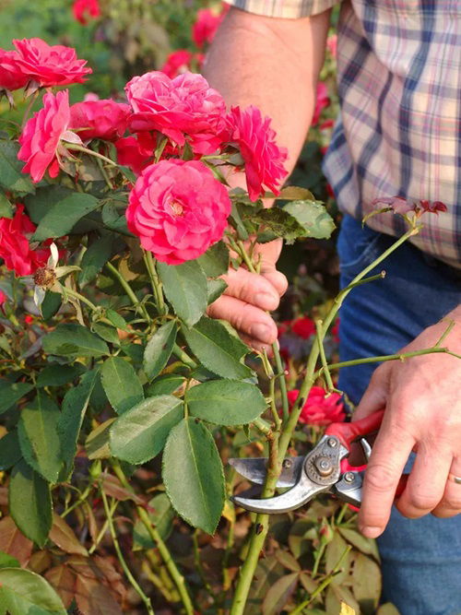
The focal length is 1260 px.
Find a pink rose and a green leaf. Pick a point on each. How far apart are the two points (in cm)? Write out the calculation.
Pink rose: pixel (178, 209), depth ≈ 74.2 cm
Green leaf: pixel (194, 475), depth ≈ 74.6 cm
Offset in the image plane ≈ 15.7 cm
Depth offset = 74.6 - 74.2 = 0.4 cm
Straight-line distance = √(offset in the image plane² + depth offset²) = √(15.7² + 0.4²) = 15.7 cm
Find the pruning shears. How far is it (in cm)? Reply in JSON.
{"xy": [313, 469], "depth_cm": 89.3}
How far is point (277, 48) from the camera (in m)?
1.173
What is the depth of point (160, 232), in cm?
73.2
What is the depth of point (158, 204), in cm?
72.7
